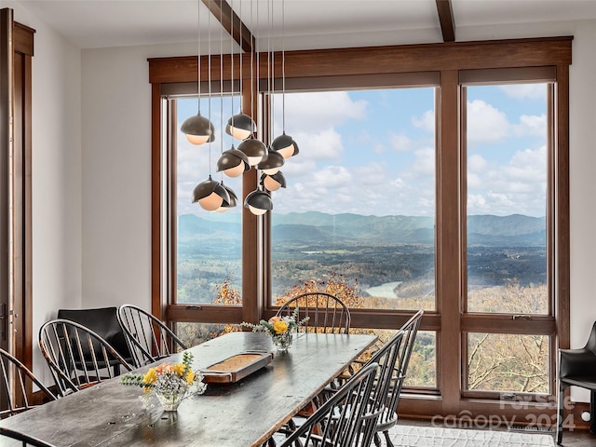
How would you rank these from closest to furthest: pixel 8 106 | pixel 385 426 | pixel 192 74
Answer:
pixel 385 426
pixel 8 106
pixel 192 74

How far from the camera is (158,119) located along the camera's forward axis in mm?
5383

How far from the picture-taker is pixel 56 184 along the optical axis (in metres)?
5.23

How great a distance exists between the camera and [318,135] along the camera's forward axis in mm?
5320

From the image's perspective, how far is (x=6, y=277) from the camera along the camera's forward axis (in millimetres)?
4453

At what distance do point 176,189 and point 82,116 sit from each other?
0.96 metres

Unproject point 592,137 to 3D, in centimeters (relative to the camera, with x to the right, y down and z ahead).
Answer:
(201, -59, 469)

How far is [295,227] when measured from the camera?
5.34 metres

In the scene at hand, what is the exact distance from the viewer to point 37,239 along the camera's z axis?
4984 millimetres

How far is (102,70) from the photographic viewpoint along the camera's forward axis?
5504 millimetres

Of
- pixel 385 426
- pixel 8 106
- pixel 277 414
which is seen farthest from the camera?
pixel 8 106

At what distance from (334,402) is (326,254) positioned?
3.20 m

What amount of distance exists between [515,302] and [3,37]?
3.93m

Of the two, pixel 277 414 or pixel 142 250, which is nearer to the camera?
pixel 277 414

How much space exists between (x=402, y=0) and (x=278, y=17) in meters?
0.88

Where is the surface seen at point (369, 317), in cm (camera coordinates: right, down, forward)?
(53, 70, 513)

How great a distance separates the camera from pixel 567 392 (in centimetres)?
476

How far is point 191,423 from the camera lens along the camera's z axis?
241cm

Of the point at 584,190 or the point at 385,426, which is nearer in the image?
the point at 385,426

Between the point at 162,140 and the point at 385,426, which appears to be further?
the point at 162,140

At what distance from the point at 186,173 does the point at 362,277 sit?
1632 mm

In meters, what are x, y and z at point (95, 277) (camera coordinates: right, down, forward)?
(-1.62, 0.43, 5.51)

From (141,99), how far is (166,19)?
0.76 meters
